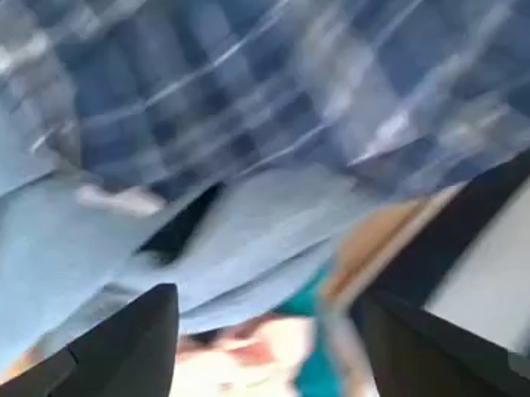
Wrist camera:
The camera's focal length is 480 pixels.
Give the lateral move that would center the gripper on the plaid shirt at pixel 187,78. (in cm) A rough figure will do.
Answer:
left: 2 cm
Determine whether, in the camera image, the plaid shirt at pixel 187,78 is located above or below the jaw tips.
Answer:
above
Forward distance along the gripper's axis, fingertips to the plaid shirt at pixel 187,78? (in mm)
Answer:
around 52 mm
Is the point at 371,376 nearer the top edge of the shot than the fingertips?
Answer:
no
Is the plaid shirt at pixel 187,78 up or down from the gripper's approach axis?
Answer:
up
